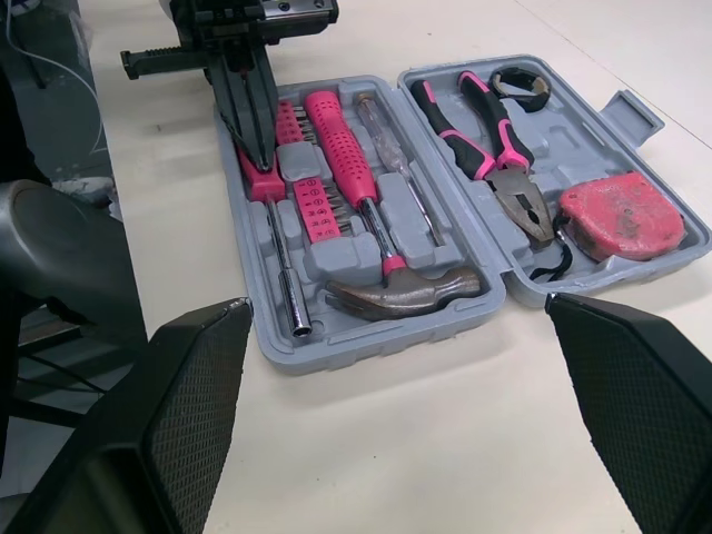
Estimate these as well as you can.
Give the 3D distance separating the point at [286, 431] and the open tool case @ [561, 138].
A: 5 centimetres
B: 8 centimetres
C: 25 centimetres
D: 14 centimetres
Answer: C
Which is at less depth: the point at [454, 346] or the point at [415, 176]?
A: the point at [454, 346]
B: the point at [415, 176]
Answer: A
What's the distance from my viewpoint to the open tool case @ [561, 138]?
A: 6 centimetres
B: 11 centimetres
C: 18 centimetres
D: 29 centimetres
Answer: D
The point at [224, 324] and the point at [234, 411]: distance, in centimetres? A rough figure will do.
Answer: 2 centimetres
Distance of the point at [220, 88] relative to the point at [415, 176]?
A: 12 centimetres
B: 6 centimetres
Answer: A
